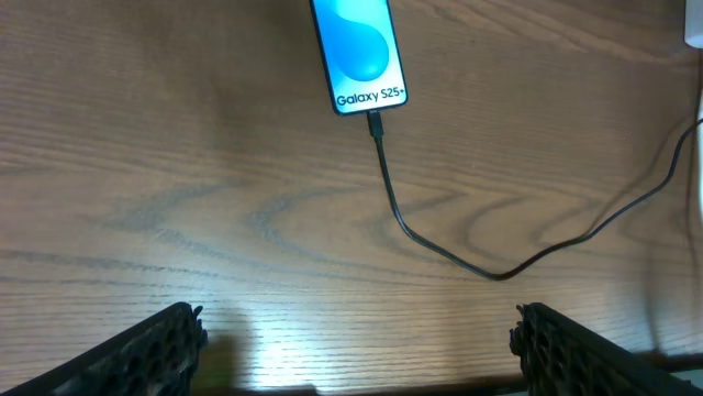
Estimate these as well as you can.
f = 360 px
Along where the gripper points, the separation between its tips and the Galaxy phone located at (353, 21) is 301 mm.
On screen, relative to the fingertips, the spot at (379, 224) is higher.
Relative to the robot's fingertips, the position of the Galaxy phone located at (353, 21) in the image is higher.
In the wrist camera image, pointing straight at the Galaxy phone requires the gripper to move up.
